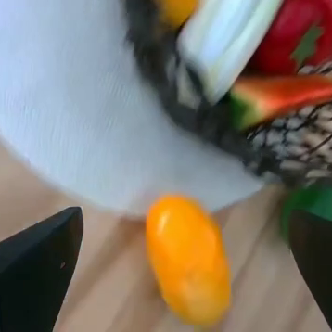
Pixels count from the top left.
Ignoring left-right and up-down, how far ahead of the fingers along the gripper's axis is the oblong orange fruit at (187, 259) (m)? Roughly is fine. 0.07m
